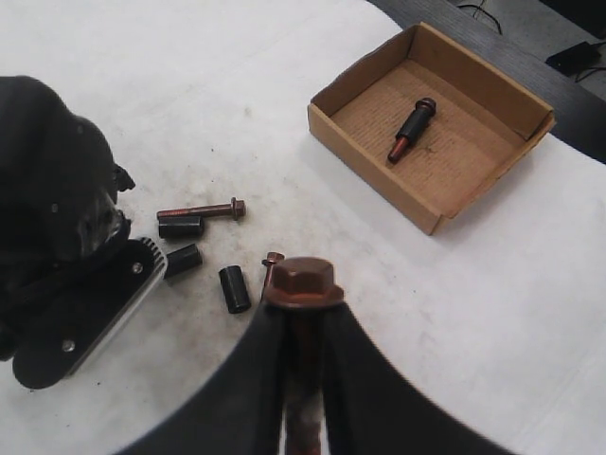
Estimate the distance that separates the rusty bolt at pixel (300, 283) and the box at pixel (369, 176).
30.6 centimeters
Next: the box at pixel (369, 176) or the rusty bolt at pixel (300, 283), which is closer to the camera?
The rusty bolt
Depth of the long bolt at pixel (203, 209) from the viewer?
39.4 centimeters
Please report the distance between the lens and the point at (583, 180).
42.1 centimeters
